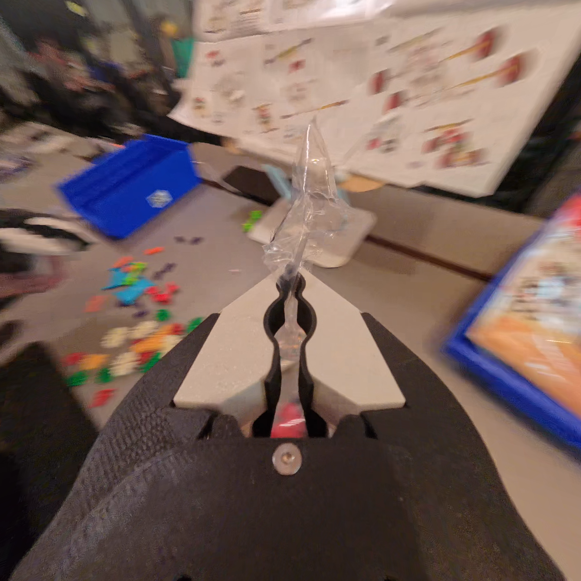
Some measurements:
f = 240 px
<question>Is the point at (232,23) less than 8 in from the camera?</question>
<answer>No.</answer>
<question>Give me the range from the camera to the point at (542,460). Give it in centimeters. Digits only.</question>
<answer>25.9</answer>
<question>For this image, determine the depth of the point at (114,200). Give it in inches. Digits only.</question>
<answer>21.3</answer>
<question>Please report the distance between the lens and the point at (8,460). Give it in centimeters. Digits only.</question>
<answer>32.6</answer>
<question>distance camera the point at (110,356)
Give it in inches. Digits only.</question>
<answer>16.5</answer>
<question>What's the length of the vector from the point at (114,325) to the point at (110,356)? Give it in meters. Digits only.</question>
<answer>0.064</answer>
